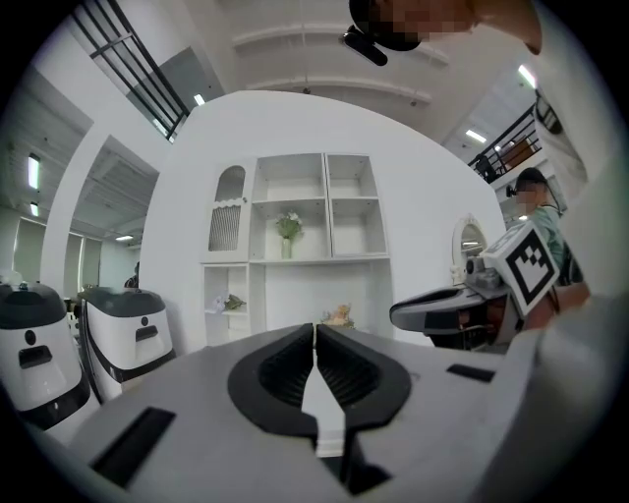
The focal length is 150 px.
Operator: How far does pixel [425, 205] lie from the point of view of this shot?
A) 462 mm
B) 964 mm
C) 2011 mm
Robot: B
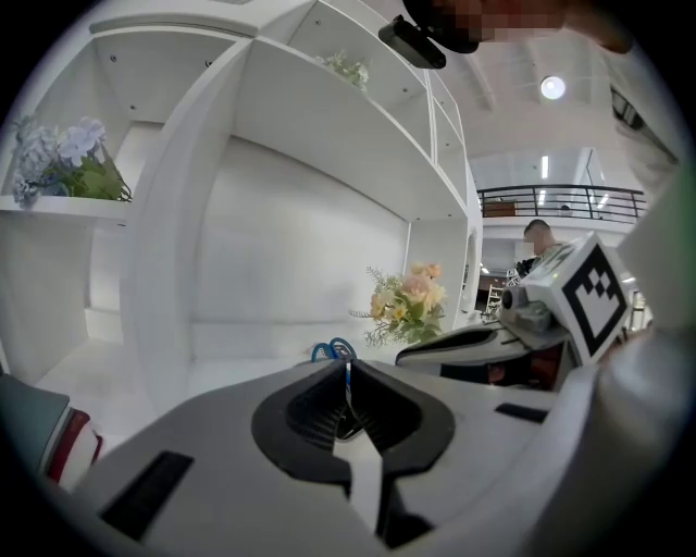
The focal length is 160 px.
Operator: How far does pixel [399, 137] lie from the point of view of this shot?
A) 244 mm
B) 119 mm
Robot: A
